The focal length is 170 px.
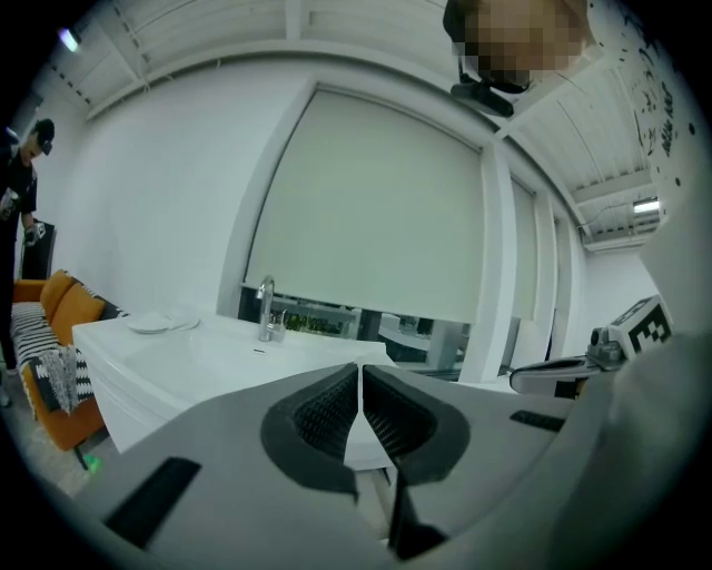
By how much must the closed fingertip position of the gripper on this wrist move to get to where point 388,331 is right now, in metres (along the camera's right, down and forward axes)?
(0.299, 0.426, 1.530)

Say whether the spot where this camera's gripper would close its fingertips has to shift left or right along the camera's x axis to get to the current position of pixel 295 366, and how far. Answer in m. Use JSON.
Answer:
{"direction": "left", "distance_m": 0.226}

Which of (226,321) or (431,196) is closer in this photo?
(226,321)

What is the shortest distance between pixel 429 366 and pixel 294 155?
6.542ft

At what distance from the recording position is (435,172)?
3.344 feet

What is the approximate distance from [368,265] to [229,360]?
76.9cm

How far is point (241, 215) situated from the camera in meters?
0.65

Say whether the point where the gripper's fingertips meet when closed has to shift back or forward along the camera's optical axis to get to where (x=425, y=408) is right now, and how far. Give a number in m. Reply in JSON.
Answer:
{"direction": "back", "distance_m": 0.060}

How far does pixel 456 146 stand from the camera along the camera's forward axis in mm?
1081

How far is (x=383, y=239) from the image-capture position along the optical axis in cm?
93.3

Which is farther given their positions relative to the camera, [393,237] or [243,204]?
[393,237]

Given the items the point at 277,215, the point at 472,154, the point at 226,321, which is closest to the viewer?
the point at 226,321

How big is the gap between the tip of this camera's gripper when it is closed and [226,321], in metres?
0.75

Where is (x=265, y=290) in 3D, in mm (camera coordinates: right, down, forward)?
(-286, 19, 477)

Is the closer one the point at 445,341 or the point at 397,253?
the point at 397,253

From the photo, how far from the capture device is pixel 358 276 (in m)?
0.91

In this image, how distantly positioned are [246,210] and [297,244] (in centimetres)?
30.3

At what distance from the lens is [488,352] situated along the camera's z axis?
3.087ft

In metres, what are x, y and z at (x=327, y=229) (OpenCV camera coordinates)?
(-0.165, -0.289, 0.868)

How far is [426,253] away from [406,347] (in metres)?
1.09

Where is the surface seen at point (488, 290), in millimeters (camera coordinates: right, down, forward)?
(950, 46, 1041)

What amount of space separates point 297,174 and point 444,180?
100.4 cm

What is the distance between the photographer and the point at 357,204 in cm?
90.1

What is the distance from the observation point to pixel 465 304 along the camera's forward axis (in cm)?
106.9

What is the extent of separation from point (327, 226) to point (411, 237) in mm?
496

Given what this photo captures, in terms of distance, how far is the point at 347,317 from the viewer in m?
1.43

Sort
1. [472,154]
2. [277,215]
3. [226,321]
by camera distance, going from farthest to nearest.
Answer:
[472,154]
[277,215]
[226,321]
